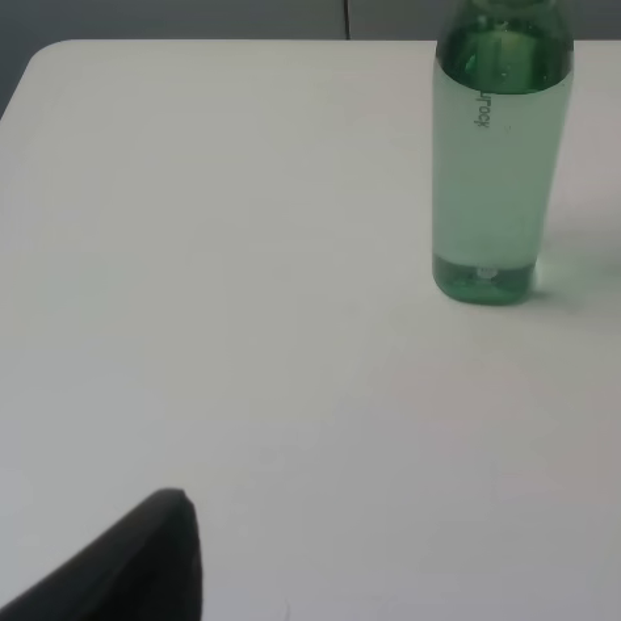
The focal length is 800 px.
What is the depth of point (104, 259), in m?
0.489
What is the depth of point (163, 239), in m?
0.500
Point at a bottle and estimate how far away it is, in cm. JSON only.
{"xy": [496, 184], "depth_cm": 38.5}
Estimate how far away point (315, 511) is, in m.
0.382
